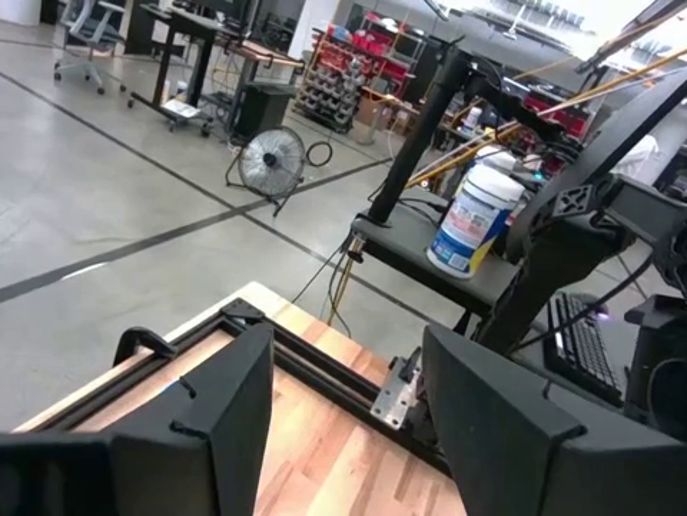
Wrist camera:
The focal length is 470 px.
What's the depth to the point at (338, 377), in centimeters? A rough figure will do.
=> 78 cm.
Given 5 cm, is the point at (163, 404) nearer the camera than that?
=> No.
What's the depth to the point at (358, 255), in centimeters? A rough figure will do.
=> 115 cm.
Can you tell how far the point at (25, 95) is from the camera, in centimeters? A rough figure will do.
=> 361 cm.
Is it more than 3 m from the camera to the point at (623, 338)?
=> No.
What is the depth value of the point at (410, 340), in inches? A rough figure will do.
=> 107 in.
